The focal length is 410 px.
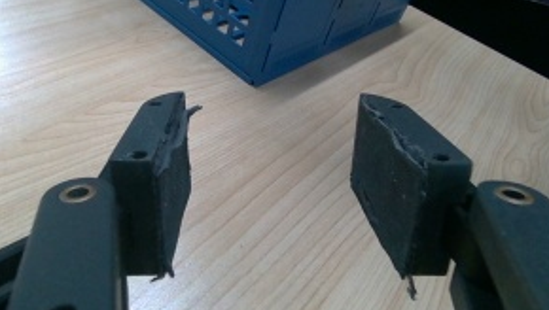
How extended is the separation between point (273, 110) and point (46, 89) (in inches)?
6.10

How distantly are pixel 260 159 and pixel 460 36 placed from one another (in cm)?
34.7

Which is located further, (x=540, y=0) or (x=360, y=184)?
(x=540, y=0)

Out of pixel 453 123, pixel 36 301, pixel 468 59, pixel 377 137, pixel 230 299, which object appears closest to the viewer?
pixel 36 301

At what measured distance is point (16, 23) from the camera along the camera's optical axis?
0.954ft

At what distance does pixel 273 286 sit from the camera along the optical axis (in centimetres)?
20.8

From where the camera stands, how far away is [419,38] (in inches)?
17.95

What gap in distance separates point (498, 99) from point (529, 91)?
2.10 inches

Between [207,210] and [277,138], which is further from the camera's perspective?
[277,138]

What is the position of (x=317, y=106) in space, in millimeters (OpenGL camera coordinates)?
(32, 38, -320)

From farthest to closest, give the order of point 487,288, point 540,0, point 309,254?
point 540,0, point 309,254, point 487,288

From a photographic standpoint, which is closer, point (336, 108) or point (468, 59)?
point (336, 108)

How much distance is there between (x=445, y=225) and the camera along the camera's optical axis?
82 millimetres

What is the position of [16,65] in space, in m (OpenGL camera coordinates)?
(-0.175, 0.061, -0.262)

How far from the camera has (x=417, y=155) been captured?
0.081 m

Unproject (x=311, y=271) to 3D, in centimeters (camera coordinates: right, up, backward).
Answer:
(1.9, -6.1, -22.1)

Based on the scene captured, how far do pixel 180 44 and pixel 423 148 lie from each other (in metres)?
0.283

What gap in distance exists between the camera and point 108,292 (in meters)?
0.054

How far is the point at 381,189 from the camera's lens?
9.7cm

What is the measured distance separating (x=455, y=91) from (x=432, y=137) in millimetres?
342

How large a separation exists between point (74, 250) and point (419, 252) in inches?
2.52

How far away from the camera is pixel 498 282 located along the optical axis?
65 mm

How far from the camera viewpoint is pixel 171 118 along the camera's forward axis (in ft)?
0.307
